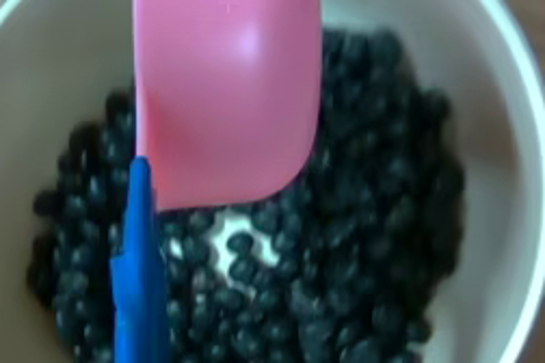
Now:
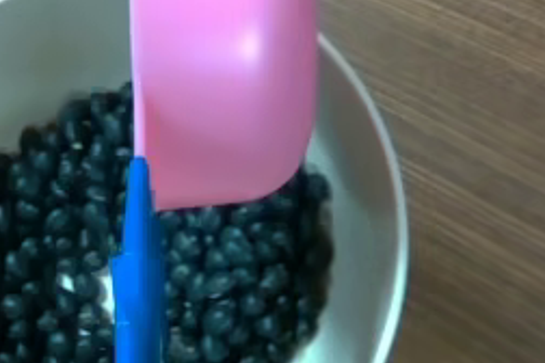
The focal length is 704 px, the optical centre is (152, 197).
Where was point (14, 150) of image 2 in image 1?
[100, 118]
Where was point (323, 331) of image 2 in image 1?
[464, 267]
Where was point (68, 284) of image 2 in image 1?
[176, 249]
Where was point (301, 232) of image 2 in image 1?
[423, 157]
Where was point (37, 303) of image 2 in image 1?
hidden
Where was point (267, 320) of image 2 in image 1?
[397, 262]
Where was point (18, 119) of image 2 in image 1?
[101, 87]
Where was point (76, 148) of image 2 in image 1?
hidden
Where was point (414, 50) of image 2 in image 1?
out of view
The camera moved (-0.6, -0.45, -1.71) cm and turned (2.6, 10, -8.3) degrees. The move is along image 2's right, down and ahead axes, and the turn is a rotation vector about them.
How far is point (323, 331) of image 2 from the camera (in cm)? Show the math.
In image 1: (464, 267)
Lens distortion: small
With the camera's turn undone = (464, 267) rotated by (-2.6, -10, 8.3) degrees = (314, 328)
Shift in x = 314 - 323 = -9 px, too small to triangulate
Depth ≈ 22.1 cm
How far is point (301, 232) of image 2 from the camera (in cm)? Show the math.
In image 1: (423, 157)
Lens distortion: small
With the camera's turn undone = (423, 157) rotated by (-2.6, -10, 8.3) degrees = (290, 219)
Shift in y = 219 - 232 = -13 px
Pixels from centre = 219 - 197 = 22 px
Depth = (focal length * move down - pixels from centre * move ahead) / shift = (704 * (-0.45) - 22 * (-1.71)) / (-13) = (-316.8 - (-37.62)) / (-13) = -279.18 / (-13) = 21.5 cm
